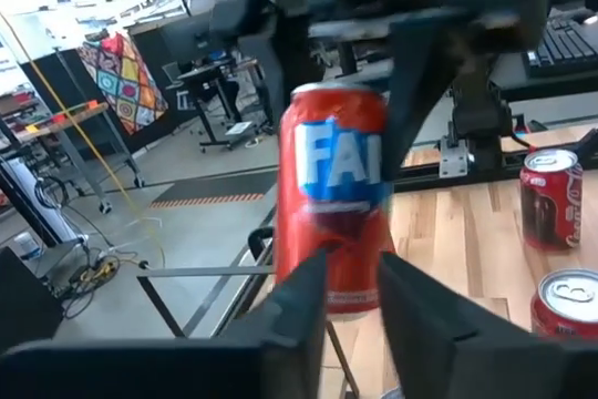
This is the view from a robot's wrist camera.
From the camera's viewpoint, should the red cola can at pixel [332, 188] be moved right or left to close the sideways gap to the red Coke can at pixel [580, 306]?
right
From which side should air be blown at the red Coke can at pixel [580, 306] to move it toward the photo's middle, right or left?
right
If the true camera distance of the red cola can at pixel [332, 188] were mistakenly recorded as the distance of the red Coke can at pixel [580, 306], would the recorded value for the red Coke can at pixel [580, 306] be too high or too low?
too low
